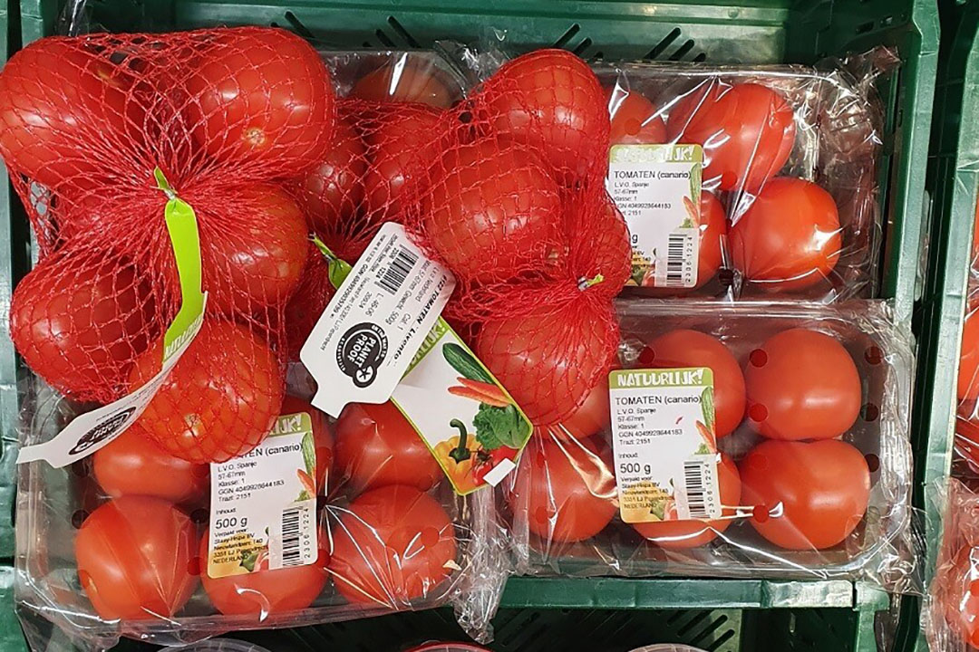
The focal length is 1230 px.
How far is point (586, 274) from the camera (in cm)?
57.8
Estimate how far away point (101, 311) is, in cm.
56.9
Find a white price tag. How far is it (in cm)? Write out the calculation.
Pixel: (376, 322)
Endpoints: (323, 410), (417, 248)
Span in pixels = √((417 - 323)² + (410 - 248)²) = 187 px
Actual span ≈ 8.6 cm
Distance = focal length · actual span / span in pixels = 1230 · 8.6 / 187 = 56.6 cm
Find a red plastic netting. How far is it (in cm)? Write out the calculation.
Pixel: (529, 229)
Endpoints: (515, 59), (547, 422)
Span in pixels = √((547 - 515)² + (422 - 59)²) = 364 px
Actual span ≈ 17.4 cm
Distance = focal length · actual span / span in pixels = 1230 · 17.4 / 364 = 58.8 cm
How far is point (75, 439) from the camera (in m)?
0.53
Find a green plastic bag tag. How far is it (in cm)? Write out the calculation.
Pixel: (175, 347)
Endpoints: (58, 467), (196, 218)
Span in pixels = √((196 - 58)² + (467 - 218)²) = 285 px
Actual span ≈ 12.2 cm
Distance = focal length · actual span / span in pixels = 1230 · 12.2 / 285 = 52.7 cm
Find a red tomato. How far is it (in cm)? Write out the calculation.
Pixel: (211, 394)
Endpoints: (147, 433), (274, 357)
Span in pixels = √((274 - 147)² + (433 - 357)²) = 148 px
Actual span ≈ 6.7 cm
Distance = focal length · actual span / span in pixels = 1230 · 6.7 / 148 = 55.7 cm
